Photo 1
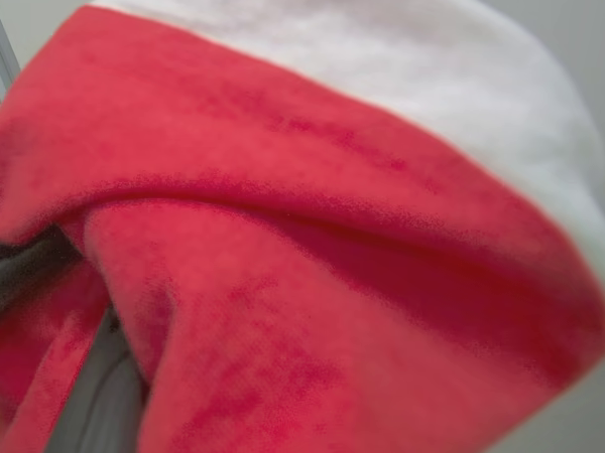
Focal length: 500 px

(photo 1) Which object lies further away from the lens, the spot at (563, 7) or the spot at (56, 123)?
the spot at (563, 7)
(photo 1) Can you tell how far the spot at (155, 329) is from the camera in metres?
around 0.062 m
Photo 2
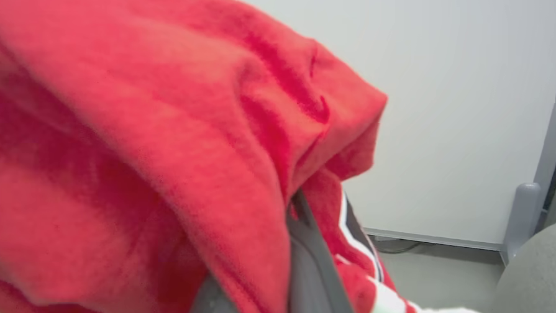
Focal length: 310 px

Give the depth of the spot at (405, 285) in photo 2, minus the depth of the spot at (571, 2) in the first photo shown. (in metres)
0.117 m
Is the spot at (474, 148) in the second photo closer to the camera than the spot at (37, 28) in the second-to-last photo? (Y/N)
Y
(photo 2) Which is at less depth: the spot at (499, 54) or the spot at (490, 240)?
the spot at (499, 54)
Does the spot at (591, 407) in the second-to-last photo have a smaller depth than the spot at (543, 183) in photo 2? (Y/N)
N
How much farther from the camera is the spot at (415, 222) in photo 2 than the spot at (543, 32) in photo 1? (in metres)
0.113 m
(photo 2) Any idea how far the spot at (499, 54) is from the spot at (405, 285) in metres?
around 0.520 m
